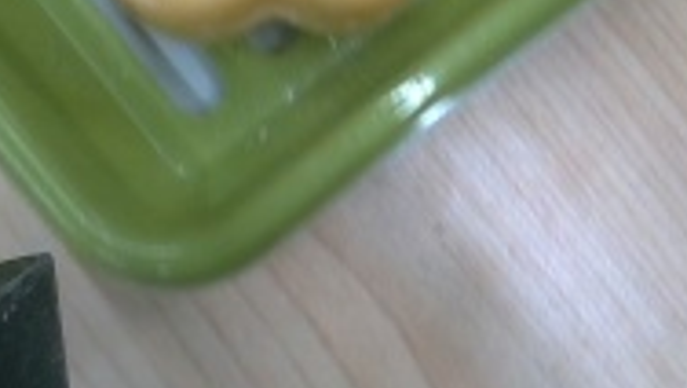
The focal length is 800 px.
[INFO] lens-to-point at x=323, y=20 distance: 0.12 m.
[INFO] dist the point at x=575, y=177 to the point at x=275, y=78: 0.06 m.
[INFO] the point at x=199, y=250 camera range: 0.11 m.
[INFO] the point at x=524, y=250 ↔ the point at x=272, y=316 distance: 0.05 m.
